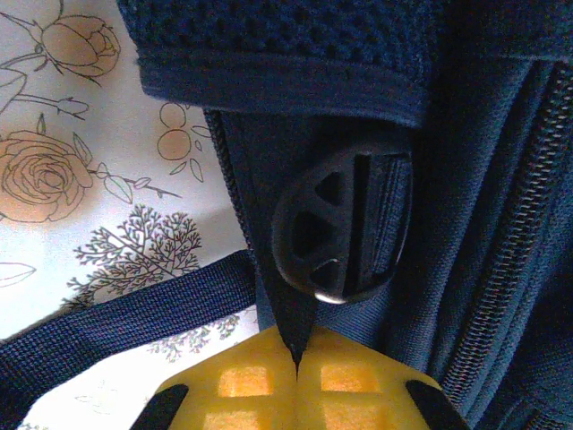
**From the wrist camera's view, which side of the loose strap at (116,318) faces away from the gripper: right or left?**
left

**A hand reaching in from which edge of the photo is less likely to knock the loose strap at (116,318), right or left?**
right

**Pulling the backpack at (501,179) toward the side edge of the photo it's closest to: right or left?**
right

